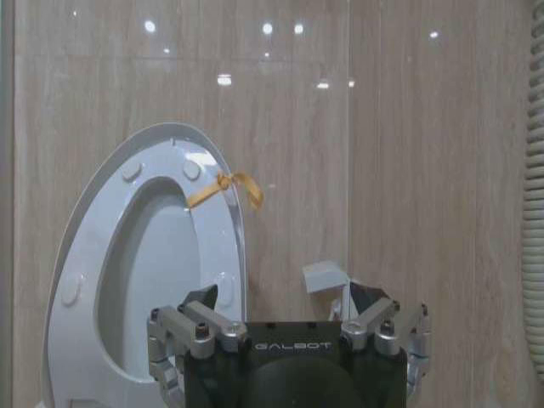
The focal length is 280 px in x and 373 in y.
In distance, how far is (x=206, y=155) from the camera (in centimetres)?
60.9

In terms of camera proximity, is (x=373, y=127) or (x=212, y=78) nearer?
(x=373, y=127)

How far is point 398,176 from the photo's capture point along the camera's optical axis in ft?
1.764

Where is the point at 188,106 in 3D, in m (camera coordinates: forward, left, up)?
(0.867, 0.270, 0.237)

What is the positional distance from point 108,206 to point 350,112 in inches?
26.91

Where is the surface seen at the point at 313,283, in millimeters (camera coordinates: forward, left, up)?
(734, -104, -152)

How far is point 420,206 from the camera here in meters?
0.456

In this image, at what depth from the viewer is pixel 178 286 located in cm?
58.7

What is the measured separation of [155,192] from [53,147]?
52.6 cm

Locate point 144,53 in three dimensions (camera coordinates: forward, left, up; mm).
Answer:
(866, 410, 362)

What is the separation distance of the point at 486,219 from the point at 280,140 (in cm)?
62.3

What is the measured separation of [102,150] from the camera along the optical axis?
86.7 cm

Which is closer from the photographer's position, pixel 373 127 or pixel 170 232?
pixel 170 232

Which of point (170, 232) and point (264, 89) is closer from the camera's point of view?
point (170, 232)

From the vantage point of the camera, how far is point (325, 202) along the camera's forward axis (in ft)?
2.863

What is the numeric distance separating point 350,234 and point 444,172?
1.488 feet

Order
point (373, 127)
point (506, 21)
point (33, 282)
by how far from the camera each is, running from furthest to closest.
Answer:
point (33, 282), point (373, 127), point (506, 21)

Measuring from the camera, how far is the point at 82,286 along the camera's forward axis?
0.532m

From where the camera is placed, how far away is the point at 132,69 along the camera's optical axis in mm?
866

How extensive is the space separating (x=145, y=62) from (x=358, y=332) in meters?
0.941

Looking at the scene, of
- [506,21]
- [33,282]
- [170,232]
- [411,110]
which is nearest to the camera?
[506,21]

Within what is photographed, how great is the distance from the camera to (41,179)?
0.867 metres

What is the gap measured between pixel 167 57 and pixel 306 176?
0.520 m
